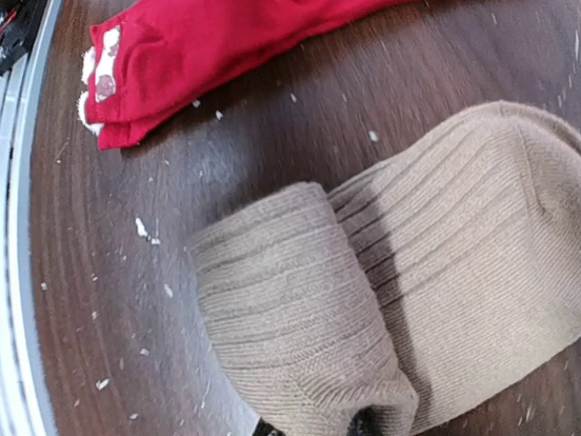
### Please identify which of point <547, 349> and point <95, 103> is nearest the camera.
point <547, 349>

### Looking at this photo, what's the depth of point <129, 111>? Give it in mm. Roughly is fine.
approximately 136 millimeters

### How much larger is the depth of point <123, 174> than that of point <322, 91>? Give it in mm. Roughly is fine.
approximately 24 millimeters

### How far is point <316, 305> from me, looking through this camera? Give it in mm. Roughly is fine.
approximately 77 millimeters

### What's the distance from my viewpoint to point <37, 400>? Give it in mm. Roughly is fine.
approximately 150 millimeters

